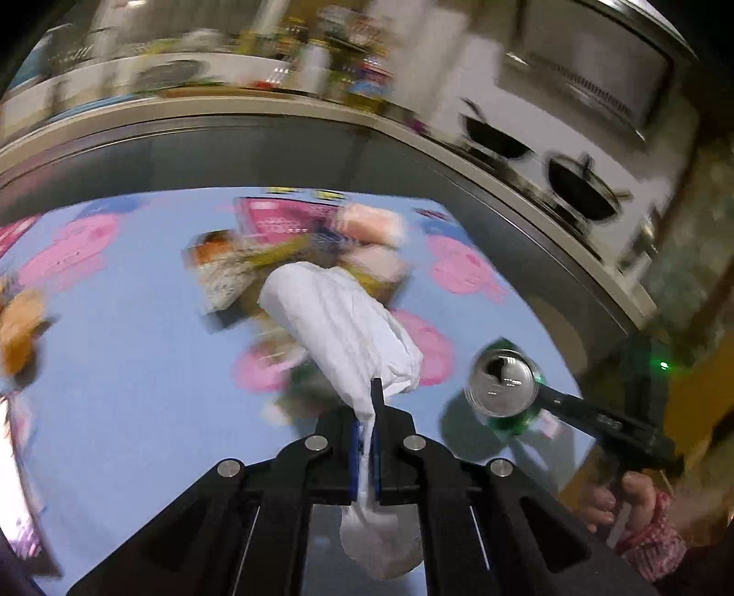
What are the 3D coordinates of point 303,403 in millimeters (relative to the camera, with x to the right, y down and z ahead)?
(-48, 73, 217)

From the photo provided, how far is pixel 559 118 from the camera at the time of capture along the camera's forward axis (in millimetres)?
774

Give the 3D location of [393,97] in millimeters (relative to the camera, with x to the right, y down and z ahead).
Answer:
(159, -1120, 1128)

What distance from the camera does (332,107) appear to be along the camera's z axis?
75.1 centimetres

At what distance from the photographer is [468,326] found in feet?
1.182

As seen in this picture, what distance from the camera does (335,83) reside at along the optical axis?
0.890 meters

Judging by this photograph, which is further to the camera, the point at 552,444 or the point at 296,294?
the point at 552,444

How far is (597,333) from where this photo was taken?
617 millimetres

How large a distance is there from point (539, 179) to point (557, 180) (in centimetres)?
38.5

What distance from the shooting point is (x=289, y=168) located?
0.793m

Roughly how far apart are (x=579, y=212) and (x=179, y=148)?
3.928ft

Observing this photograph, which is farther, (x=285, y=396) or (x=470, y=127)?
(x=470, y=127)

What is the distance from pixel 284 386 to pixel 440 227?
453mm

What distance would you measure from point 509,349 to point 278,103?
793 mm

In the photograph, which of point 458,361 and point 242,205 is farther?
point 242,205

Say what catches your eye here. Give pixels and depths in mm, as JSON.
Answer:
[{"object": "white bag", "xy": [344, 330], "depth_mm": 112}]

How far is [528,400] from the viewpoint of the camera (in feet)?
0.565

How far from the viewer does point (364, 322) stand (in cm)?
12.7
